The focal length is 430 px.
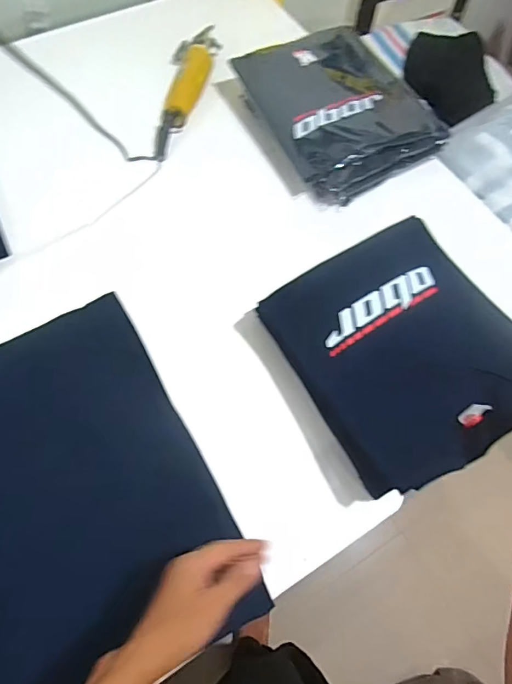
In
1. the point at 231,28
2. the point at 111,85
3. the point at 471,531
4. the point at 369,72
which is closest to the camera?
the point at 369,72

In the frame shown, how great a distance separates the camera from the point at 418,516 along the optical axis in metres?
1.37

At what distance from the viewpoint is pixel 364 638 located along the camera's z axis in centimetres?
133.7

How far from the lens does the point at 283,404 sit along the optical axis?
0.66 meters

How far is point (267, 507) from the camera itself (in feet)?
1.98

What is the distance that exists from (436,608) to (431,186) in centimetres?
121.9

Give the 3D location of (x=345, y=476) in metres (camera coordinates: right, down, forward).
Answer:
(0.125, 0.189, 0.606)

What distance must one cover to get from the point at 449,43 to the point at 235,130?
24.51 inches

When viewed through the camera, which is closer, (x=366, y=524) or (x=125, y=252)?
(x=366, y=524)

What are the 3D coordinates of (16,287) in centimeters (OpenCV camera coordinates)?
(-40.8, -9.3, 73.3)

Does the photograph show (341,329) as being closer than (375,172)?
Yes

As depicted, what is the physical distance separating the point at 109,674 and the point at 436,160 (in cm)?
92.2

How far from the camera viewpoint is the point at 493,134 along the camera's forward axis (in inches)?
34.34

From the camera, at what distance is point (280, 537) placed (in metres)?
0.58

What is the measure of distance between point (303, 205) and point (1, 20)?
92.3 cm

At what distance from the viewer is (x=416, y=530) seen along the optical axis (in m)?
1.37

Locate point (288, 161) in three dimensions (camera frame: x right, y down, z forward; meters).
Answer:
(0.062, -0.345, 0.825)

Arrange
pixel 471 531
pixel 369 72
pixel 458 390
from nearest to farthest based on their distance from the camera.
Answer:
pixel 458 390 → pixel 369 72 → pixel 471 531

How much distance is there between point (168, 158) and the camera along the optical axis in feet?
2.75

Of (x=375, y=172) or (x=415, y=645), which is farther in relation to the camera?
(x=415, y=645)

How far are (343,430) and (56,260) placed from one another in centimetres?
57.0

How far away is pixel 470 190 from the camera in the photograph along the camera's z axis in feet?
2.73

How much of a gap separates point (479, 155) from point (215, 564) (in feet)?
2.88
